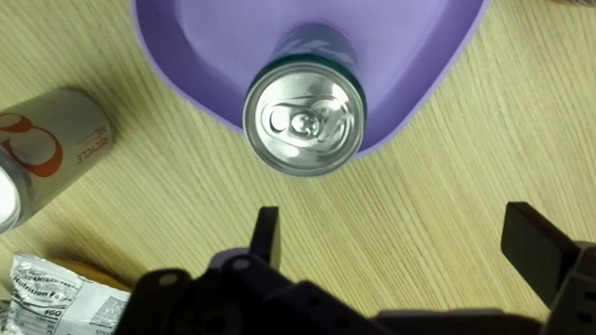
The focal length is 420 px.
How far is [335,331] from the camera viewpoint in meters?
0.083

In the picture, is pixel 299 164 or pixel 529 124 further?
pixel 529 124

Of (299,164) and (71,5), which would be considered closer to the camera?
(299,164)

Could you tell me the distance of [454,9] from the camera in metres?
0.258

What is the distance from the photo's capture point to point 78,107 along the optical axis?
0.269 m

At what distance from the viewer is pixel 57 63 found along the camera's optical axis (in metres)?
0.288

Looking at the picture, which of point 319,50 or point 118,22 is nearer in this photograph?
point 319,50

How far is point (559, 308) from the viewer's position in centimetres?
8.7

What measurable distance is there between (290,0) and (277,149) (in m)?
0.123

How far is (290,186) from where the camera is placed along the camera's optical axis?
314 mm

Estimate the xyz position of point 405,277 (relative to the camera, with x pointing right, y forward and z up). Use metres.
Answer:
(0.089, 0.341, -0.092)

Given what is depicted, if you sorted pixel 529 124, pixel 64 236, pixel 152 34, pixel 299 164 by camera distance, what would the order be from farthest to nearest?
pixel 64 236 > pixel 529 124 > pixel 152 34 > pixel 299 164

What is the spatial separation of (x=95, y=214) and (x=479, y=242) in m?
0.304

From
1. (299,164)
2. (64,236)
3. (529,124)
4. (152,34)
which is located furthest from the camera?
(64,236)

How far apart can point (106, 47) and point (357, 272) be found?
249mm

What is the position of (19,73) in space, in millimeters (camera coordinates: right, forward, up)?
(-189, 292, 64)

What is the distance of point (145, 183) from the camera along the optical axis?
32.0cm

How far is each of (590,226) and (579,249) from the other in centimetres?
23.6

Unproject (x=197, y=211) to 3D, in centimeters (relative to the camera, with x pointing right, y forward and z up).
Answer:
(-7.8, 32.8, -3.5)

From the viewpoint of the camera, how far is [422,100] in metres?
0.263

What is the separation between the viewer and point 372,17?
0.265 m

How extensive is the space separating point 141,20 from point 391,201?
207mm

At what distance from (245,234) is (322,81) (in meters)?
0.190
